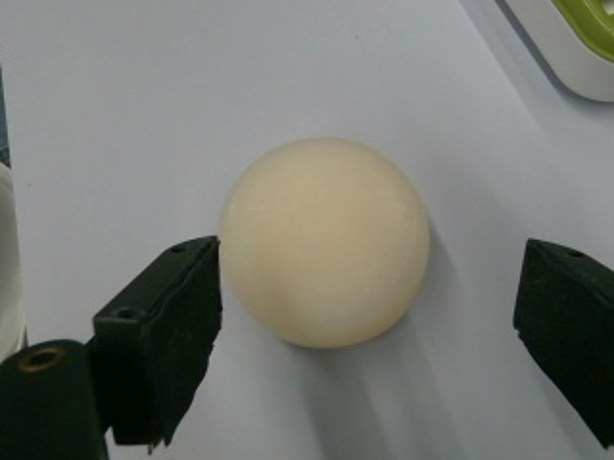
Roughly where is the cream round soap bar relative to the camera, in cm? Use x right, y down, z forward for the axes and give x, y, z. (0.0, -0.1, 11.9)
